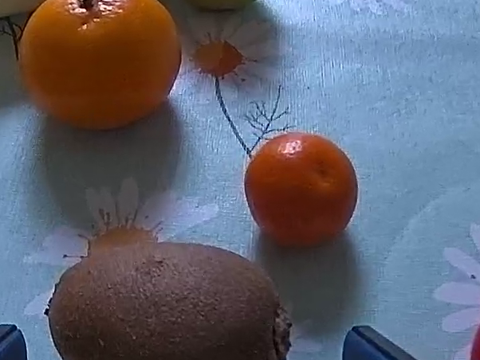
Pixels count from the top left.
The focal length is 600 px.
Input: Mirror the photo across its vertical centre line. From the kiwi, which way is the mandarin seen at (300, 187) now, right or left?
Options: left | right
Output: left
Input: With y measured upward from the image's bottom edge, is the y of the mandarin seen at (300, 187) less than the y of the kiwi?
Options: no | yes
Output: no
Input: After rotating the frame by 180°, which direction from the kiwi, left or right, would you look to find the mandarin seen at (300, 187)?
Options: right | left
Output: left
